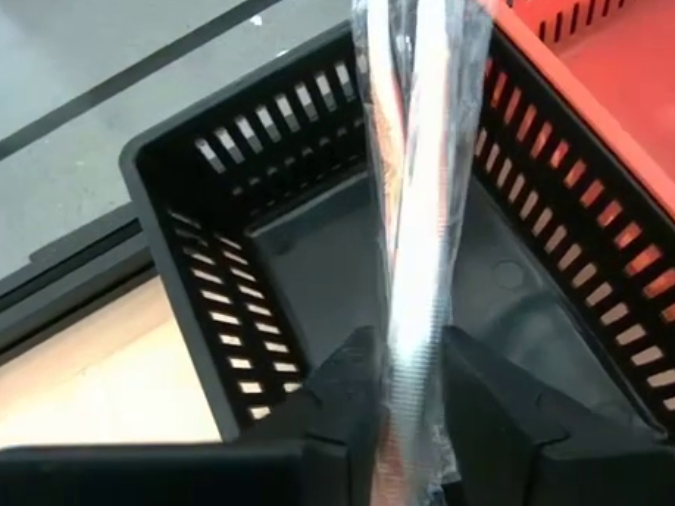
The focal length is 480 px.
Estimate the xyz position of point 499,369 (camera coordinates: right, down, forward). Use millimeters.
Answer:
(28, 20, 80)

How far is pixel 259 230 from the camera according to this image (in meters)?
0.17

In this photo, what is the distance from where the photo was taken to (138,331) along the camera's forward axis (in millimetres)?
173

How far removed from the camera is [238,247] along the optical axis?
0.16 metres

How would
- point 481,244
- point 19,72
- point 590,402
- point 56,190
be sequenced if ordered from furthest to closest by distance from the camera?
point 19,72
point 56,190
point 481,244
point 590,402

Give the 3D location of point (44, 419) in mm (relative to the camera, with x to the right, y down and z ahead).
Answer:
(-103, 59, 170)

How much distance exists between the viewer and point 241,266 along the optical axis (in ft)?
0.51

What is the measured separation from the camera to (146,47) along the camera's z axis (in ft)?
2.87

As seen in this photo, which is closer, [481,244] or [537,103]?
[537,103]

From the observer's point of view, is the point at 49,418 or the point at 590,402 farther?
the point at 49,418

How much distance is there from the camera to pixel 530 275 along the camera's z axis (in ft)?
0.49

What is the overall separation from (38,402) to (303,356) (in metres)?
0.10

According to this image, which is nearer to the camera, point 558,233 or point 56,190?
point 558,233

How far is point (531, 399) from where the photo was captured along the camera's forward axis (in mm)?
68

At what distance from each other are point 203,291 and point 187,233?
0.02 m

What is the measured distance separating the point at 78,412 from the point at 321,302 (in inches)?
3.68

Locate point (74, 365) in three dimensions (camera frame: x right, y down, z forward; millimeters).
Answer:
(-95, 41, 174)

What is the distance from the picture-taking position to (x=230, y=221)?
16.4 cm

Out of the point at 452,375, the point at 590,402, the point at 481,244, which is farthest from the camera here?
the point at 481,244

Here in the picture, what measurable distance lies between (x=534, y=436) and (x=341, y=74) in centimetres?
11.7

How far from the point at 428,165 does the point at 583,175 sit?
40 mm

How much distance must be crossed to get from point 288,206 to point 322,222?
14 mm

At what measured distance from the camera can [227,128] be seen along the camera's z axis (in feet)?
0.46
